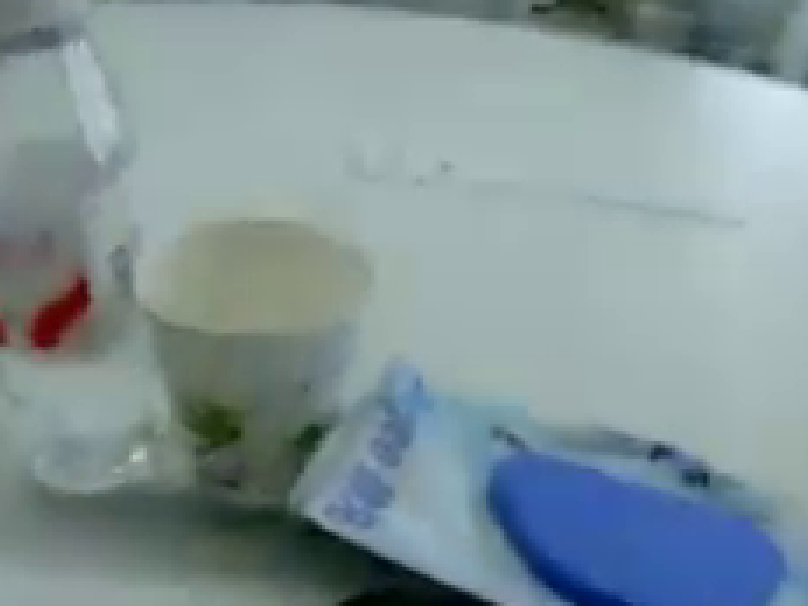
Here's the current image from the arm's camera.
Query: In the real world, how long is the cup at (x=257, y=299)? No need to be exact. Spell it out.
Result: ninety millimetres
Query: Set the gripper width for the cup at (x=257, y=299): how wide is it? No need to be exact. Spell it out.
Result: fifty-eight millimetres
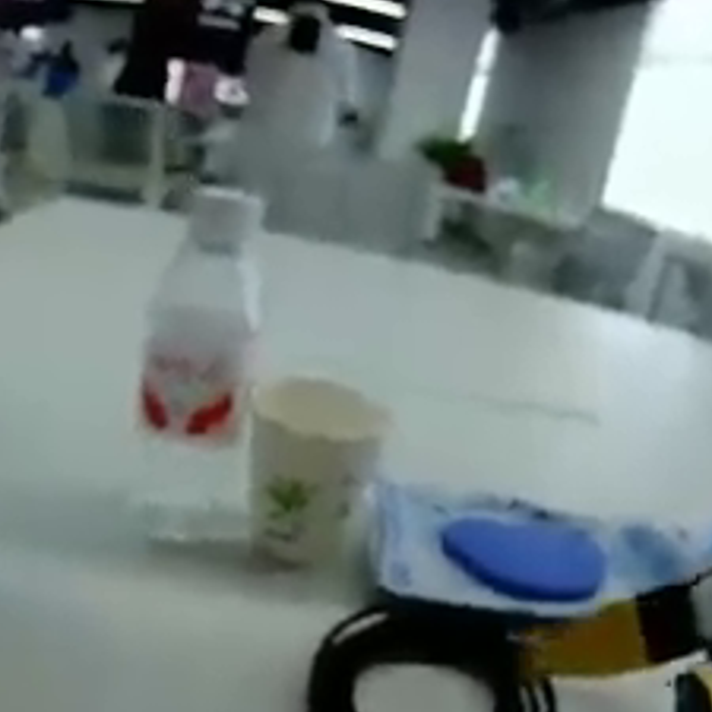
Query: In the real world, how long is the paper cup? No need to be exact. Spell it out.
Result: ninety-eight millimetres
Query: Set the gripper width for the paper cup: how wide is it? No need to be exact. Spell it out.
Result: sixty millimetres
